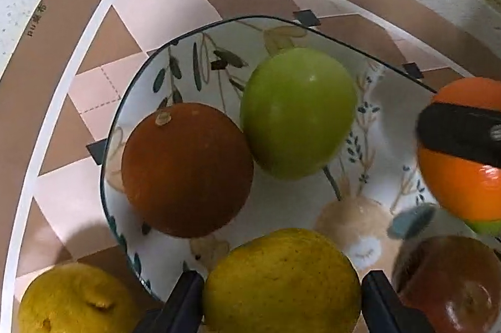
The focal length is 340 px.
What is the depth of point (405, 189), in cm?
20.1
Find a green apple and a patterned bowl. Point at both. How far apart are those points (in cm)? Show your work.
Green apple: pixel (297, 114), depth ≈ 13.4 cm
Patterned bowl: pixel (146, 78), depth ≈ 14.5 cm
Offset across the image ≈ 7.2 cm
Depth offset = 14.5 − 13.4 = 1.1 cm
Distance = √(offset across the image² + depth offset²) = √(7.2² + 1.1²) = 7.3 cm
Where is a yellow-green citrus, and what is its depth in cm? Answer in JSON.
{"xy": [282, 305], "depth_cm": 9.6}
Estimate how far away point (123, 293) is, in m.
0.132
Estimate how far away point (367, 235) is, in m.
0.193
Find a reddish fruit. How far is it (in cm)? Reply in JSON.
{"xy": [454, 286], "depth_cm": 14.8}
